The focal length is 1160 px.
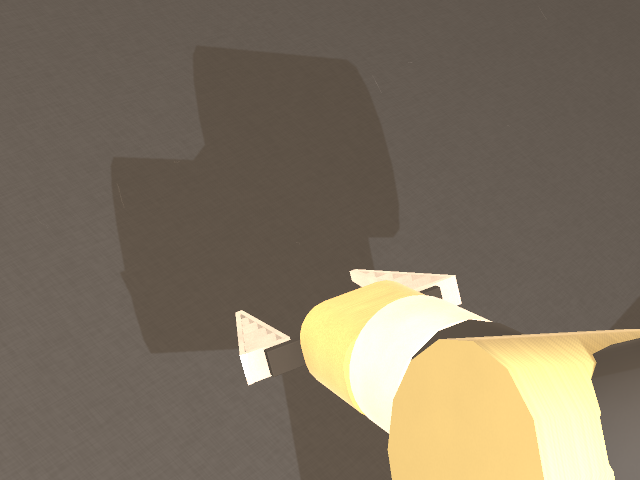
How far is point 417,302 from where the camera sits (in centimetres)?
51.7

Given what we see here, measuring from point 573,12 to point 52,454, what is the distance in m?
0.917

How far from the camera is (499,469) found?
0.379 meters

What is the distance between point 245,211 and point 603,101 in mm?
522

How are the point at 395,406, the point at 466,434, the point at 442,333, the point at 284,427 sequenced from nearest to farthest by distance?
the point at 466,434, the point at 395,406, the point at 442,333, the point at 284,427

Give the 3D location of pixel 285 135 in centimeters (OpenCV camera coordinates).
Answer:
(-3.0, -9.0, 99.5)

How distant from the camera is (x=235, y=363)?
31.41 inches

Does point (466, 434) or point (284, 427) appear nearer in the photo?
point (466, 434)

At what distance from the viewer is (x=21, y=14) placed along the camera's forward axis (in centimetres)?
96.5

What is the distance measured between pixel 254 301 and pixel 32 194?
6.97 inches

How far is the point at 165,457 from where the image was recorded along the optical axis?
0.723 m

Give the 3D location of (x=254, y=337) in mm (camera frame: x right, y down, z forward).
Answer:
(-35, 52, 616)

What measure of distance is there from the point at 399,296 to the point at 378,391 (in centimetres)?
7.8

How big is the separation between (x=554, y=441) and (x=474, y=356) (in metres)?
0.041

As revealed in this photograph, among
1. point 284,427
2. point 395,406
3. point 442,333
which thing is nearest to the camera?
point 395,406

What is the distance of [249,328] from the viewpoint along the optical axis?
63.1 centimetres

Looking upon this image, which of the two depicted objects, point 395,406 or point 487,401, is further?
point 395,406

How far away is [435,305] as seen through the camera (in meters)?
0.509

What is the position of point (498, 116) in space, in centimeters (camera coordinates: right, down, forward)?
(17.8, -12.3, 115.2)

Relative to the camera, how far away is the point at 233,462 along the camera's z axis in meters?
0.741

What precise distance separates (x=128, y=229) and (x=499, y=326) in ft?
1.406

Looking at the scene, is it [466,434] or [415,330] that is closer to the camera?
[466,434]

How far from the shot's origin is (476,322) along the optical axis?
475 mm
